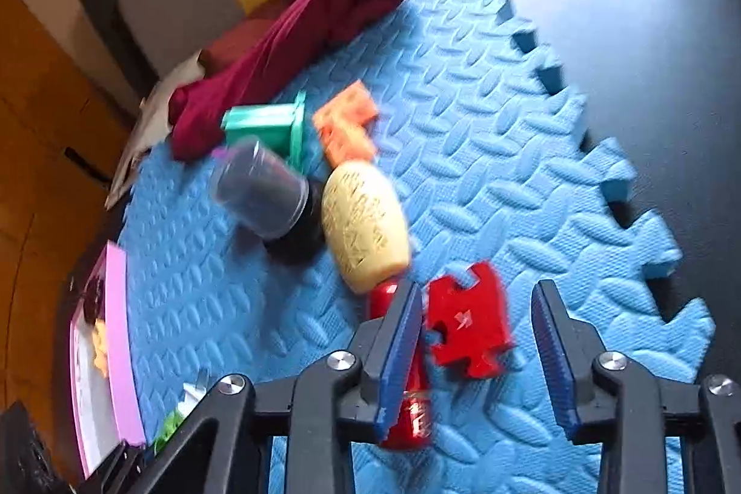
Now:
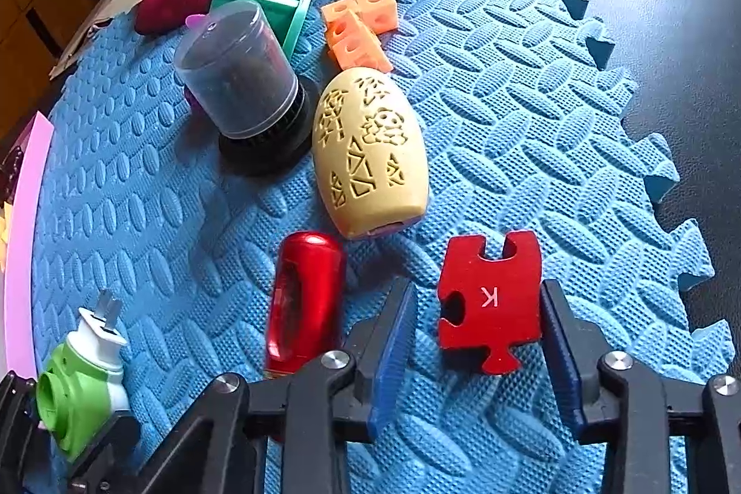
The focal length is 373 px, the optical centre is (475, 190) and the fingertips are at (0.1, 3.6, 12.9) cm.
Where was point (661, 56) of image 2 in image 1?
[612, 58]
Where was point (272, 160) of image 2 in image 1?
[305, 247]
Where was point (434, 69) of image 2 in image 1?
[411, 141]
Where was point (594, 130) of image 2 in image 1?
[547, 155]
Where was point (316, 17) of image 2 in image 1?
[312, 124]
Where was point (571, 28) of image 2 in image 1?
[521, 63]
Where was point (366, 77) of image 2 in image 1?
[349, 171]
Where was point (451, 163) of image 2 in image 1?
[432, 218]
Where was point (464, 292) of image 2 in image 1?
[445, 320]
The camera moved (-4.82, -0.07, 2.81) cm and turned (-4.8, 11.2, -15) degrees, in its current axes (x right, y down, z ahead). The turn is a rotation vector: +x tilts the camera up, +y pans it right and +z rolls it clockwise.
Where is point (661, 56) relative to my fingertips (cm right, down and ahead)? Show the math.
Match in image 1: (612, 58)
Lens distortion: too large to triangulate
Depth by eye: about 19.2 cm
Right of the camera: about 11.1 cm
Down from the camera: about -8.0 cm
Offset = (right, down, depth) - fingertips = (11.1, -8.0, 19.2) - (0.1, 3.6, 12.9) = (11.0, -11.6, 6.3) cm
Between the fingers? no
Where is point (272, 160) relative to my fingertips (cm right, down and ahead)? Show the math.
Match in image 1: (305, 247)
Lens distortion: significant, but it mostly cancels in the depth
Without the rotation = (305, 247) rotated by (4.8, -11.2, 15) degrees = (202, 159)
Disparity in x = 202 - 272 = -70 px
Pixels from centre = 202 - 475 = -273 px
Depth = (focal length * move right - pixels from centre * move ahead) / disparity = (373 * (-4.82) - (-273) * 2.81) / (-70) = (-1797.86 - (-767.13)) / (-70) = -1030.73 / (-70) = 14.7 cm
Right of the camera: about -8.9 cm
Down from the camera: about -1.3 cm
Offset = (right, down, depth) - fingertips = (-8.9, -1.3, 14.7) - (0.1, 3.6, 12.9) = (-9.0, -4.9, 1.8) cm
Between the fingers? no
